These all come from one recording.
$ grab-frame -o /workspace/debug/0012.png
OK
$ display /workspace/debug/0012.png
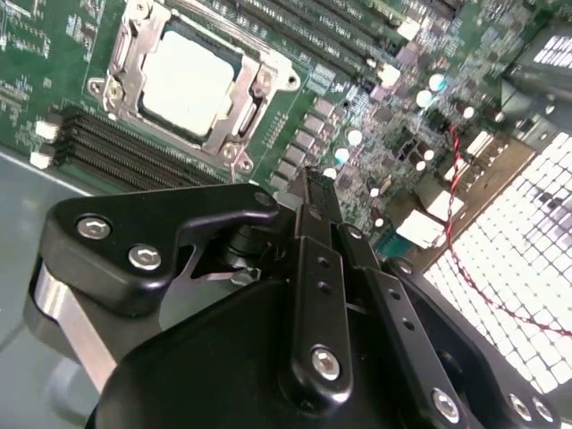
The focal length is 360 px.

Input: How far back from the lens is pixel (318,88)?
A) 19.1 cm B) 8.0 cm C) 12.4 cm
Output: A
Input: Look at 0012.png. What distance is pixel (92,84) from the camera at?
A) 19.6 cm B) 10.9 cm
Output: A
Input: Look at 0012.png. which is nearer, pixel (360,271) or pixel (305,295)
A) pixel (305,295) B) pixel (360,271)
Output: A
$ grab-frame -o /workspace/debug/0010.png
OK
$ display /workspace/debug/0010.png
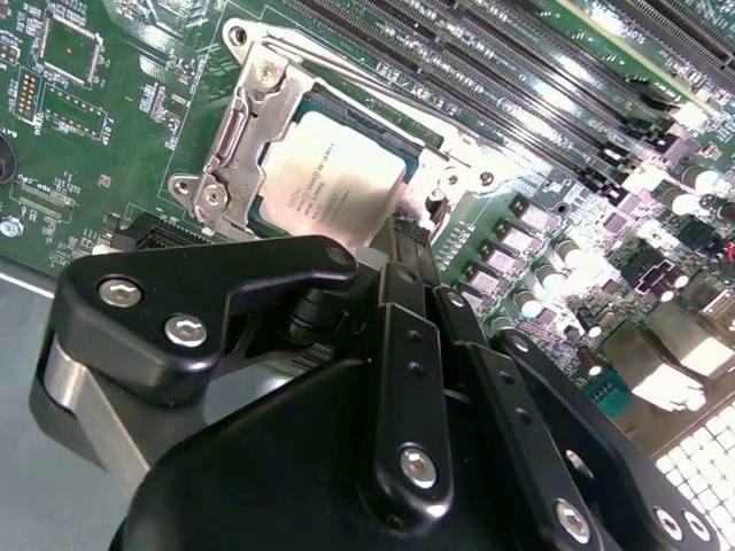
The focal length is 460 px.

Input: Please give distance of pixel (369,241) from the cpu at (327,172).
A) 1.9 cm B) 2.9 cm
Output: B
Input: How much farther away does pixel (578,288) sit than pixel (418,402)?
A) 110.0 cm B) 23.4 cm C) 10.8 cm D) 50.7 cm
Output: C
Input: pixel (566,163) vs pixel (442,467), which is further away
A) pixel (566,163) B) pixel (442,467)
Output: A
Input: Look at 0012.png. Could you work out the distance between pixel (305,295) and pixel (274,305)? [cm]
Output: 0.8 cm.
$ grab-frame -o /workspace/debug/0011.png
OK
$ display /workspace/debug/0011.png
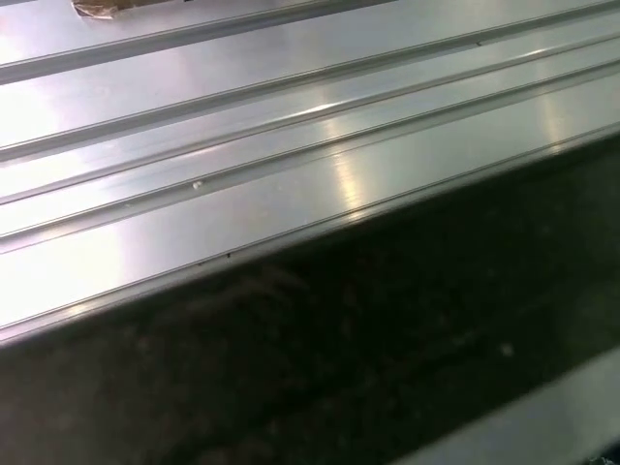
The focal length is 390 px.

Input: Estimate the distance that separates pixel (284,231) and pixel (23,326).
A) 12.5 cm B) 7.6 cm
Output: A
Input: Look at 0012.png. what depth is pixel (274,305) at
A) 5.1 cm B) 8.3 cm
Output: B
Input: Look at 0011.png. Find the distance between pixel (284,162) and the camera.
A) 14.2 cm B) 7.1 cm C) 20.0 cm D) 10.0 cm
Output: C
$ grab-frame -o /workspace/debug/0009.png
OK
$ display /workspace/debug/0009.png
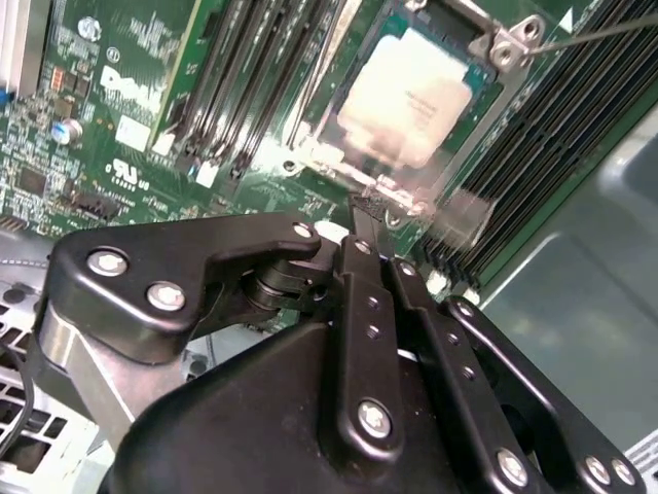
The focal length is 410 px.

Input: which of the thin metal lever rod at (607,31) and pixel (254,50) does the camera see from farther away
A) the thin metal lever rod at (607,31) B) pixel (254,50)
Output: B
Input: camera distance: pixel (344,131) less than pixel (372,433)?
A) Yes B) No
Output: B
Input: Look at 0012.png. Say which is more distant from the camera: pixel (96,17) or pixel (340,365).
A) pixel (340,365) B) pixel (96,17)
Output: B
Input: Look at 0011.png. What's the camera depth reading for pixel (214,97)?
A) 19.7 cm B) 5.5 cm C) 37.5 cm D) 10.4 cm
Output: A
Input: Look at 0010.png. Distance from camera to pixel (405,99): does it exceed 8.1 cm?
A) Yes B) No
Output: A
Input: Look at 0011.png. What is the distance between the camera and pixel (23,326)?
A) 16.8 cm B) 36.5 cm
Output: A
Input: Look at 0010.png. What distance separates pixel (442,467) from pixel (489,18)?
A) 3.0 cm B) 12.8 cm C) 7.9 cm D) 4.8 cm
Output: B
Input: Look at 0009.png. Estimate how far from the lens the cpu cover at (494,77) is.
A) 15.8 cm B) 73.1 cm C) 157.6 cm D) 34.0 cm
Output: A
